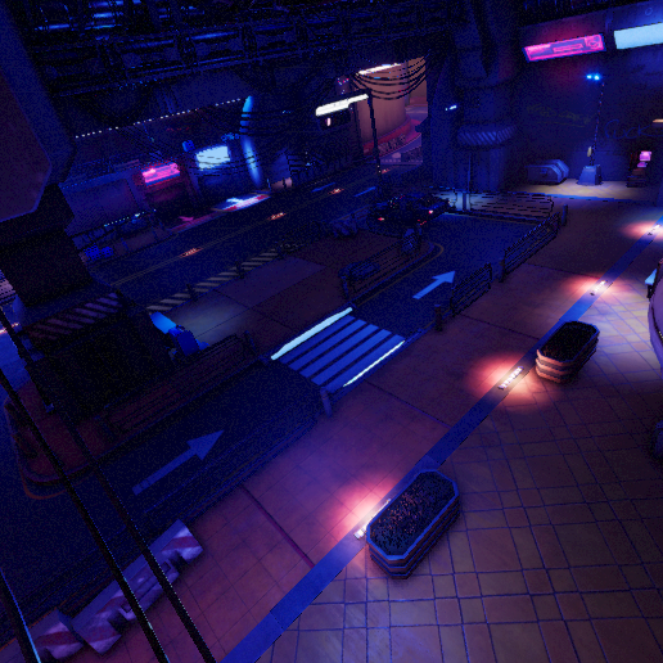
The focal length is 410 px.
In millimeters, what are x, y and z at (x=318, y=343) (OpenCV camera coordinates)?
(-501, 496, 16440)

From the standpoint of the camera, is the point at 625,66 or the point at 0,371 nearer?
the point at 0,371

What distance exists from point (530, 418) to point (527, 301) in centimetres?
627

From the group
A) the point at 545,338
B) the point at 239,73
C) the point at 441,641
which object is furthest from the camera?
the point at 239,73

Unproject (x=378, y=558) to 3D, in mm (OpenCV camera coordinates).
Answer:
(963, 4572, 8261)

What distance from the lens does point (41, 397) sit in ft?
51.6

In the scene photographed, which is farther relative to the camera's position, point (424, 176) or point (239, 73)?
point (424, 176)

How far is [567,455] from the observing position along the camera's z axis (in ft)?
32.2

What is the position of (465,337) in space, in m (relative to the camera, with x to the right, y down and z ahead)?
(4.84, 0.22, 14.55)

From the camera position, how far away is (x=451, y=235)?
2287 cm

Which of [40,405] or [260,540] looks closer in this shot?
[260,540]

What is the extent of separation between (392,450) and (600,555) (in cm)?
496

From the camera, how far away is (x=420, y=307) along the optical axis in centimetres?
1717

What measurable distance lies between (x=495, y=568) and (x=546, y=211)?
20594 mm

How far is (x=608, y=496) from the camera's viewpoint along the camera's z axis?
28.8ft

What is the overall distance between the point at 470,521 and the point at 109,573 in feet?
26.8

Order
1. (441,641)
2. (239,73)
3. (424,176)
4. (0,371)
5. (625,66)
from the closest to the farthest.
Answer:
(0,371) → (441,641) → (239,73) → (625,66) → (424,176)

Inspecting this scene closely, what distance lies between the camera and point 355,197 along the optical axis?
109 ft

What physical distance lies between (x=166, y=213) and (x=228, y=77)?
74.5 feet

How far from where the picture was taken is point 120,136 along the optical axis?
130ft

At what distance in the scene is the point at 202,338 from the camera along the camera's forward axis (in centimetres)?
1822

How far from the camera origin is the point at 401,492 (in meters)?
8.99

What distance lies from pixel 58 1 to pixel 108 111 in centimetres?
344
